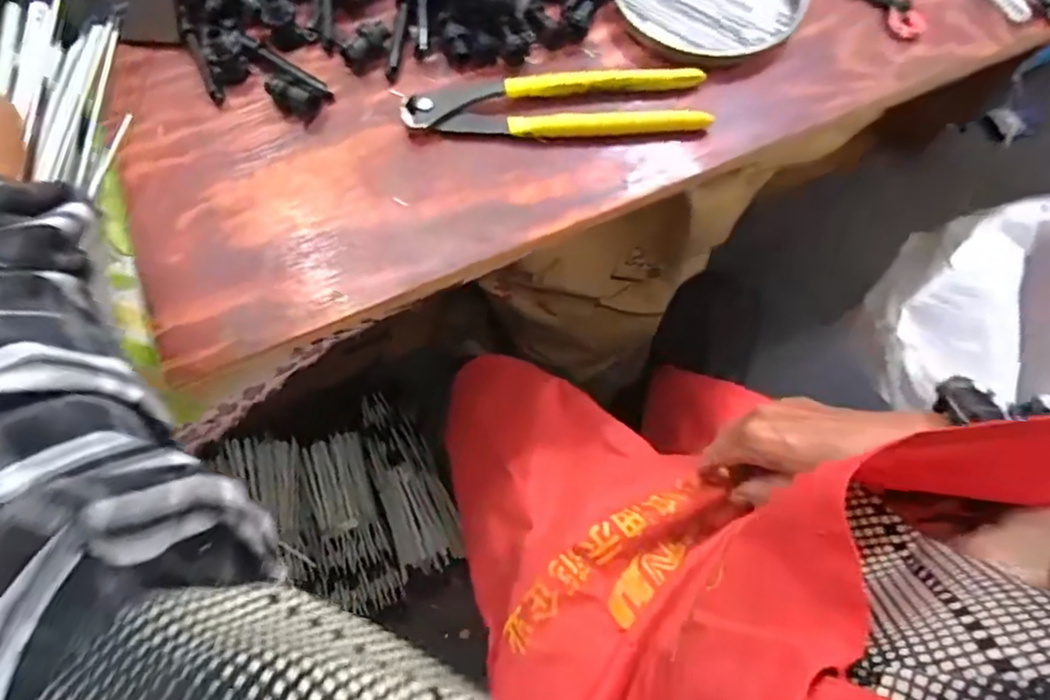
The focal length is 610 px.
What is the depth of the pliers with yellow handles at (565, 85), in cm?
40.8
